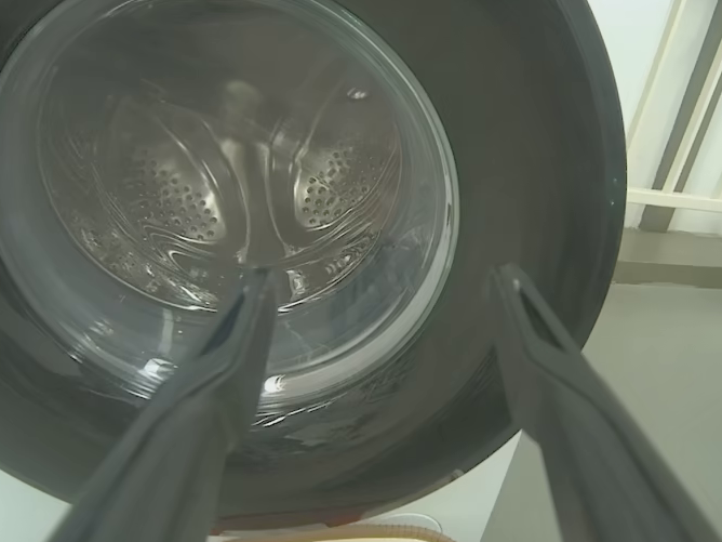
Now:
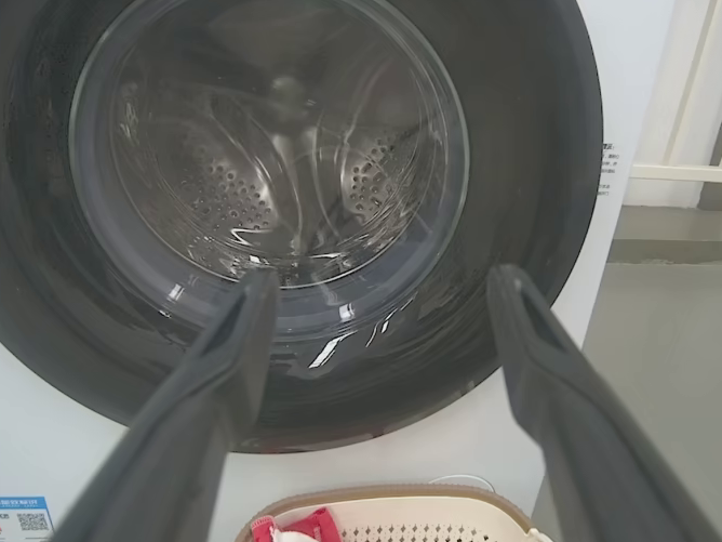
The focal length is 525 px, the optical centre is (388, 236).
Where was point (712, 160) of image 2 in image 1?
[655, 184]
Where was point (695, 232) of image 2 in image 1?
[635, 252]
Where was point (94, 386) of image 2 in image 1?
[7, 430]
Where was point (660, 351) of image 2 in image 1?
[601, 372]
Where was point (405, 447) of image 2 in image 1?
hidden
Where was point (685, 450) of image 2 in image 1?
hidden
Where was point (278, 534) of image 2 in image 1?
out of view
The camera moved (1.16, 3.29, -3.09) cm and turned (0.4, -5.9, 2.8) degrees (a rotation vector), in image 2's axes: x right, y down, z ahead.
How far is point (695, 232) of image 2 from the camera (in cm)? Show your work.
Same point in image 1: (635, 252)
Lens distortion: small
With the camera's turn undone = (635, 252) rotated by (-0.4, 5.9, -2.8) degrees = (705, 243)
Disparity in y = 243 - 232 = 11 px
Pixels from centre = 243 - 236 = 7 px
Depth = (focal length * move down - pixels from centre * move ahead) / disparity = (525 * 3.29 - 7 * (-3.09)) / 11 = (1727.25 - (-21.63)) / 11 = 1748.88 / 11 = 159.0 cm
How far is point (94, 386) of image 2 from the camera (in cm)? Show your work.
Same point in image 1: (7, 430)
Lens distortion: too large to triangulate
Depth ~ 42.9 cm
